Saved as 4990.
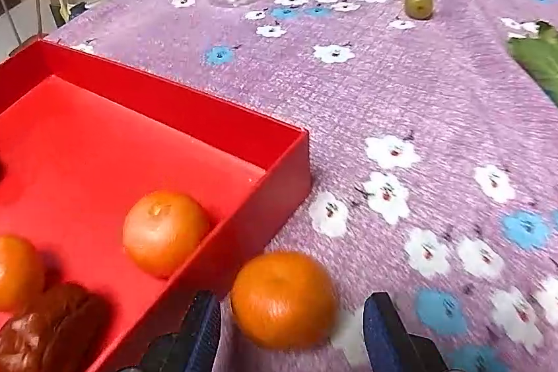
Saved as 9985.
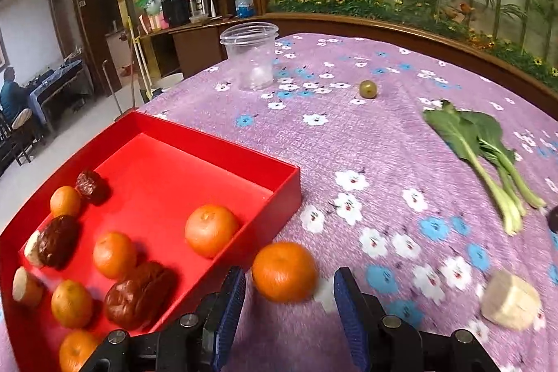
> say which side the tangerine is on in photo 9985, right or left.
left
